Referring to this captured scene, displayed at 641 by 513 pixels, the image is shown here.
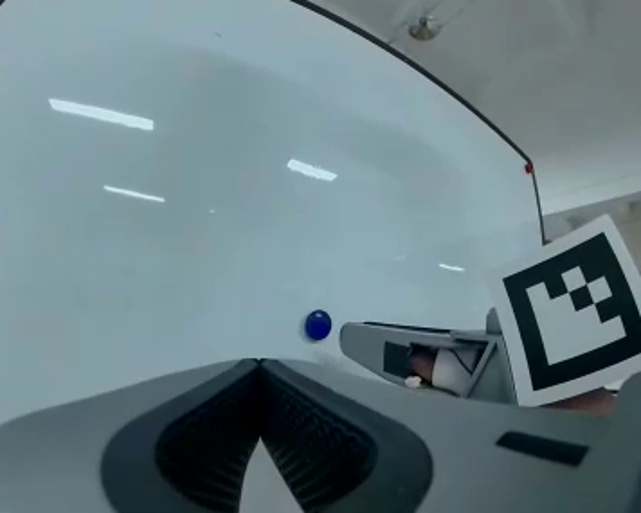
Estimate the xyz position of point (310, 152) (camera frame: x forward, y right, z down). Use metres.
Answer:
(0.289, -0.009, -0.116)

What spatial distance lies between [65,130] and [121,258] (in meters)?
0.131

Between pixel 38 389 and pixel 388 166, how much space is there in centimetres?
44.2

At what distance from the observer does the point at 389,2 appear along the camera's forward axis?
1.657 m

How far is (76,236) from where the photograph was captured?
0.164m

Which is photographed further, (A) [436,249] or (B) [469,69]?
(B) [469,69]

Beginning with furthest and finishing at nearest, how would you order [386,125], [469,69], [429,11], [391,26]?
1. [469,69]
2. [391,26]
3. [429,11]
4. [386,125]

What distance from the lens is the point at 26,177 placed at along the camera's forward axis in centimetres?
13.9

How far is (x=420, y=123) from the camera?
41.0 cm

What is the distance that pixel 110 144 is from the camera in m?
0.180

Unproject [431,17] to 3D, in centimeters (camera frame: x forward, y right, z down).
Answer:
(123.0, 72.1, -136.5)

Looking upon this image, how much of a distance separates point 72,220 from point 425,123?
0.498 meters

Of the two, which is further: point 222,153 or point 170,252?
point 222,153

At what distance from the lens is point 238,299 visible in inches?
9.20

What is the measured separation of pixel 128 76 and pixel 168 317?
238mm

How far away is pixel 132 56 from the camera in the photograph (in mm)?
190

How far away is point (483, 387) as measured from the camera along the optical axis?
130 millimetres

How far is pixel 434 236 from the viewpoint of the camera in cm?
38.7

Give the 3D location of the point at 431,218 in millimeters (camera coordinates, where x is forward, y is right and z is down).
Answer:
(387, 161, -52)

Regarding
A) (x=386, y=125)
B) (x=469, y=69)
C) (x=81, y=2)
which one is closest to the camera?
(x=81, y=2)

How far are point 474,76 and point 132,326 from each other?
323.1 centimetres

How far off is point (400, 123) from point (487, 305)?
334 mm

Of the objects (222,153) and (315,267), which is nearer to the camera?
(222,153)
